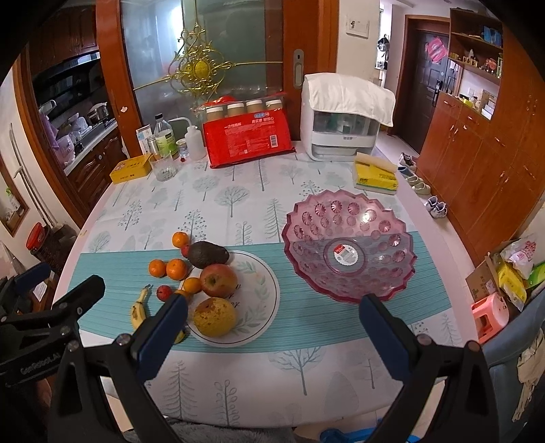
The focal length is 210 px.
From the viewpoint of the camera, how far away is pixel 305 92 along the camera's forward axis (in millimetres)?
529

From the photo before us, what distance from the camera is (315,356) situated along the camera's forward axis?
0.306 m

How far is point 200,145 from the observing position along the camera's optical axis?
2.240ft

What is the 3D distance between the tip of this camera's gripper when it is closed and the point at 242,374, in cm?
25.9

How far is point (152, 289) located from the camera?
1.265ft

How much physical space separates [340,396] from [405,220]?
0.471m

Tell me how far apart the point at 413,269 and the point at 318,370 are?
0.823 ft

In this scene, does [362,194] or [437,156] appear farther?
[437,156]

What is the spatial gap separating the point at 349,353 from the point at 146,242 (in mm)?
523

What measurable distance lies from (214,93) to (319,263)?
71.2 centimetres

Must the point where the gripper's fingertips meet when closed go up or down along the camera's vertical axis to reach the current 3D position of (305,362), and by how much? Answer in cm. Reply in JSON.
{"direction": "down", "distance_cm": 17.9}

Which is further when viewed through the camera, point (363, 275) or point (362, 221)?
point (362, 221)

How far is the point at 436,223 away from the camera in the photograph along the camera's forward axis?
146.2 cm

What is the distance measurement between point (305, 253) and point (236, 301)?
16.1cm

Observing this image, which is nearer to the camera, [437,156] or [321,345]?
[321,345]

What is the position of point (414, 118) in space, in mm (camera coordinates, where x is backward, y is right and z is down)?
(-2205, 2088, -1722)

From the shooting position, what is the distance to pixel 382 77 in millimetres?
2135

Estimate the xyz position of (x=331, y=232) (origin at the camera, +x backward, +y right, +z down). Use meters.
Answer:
(-0.466, 0.133, -0.004)

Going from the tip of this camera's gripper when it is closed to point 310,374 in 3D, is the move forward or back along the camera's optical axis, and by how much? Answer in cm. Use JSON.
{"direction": "forward", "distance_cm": 15.7}

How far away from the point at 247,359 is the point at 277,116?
682 millimetres

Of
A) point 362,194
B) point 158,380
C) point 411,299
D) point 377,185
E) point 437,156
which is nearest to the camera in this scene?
point 158,380

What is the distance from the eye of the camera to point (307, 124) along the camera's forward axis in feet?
1.986

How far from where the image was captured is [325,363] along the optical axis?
0.975ft

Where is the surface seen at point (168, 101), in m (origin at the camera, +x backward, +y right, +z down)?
(-0.633, -0.422, -0.534)

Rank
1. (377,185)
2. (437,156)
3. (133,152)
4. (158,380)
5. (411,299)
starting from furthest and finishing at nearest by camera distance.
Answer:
(437,156) > (133,152) > (377,185) > (411,299) > (158,380)

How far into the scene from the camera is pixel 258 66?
0.586m

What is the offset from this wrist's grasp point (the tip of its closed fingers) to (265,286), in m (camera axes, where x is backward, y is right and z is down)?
(-0.266, -0.016, 0.065)
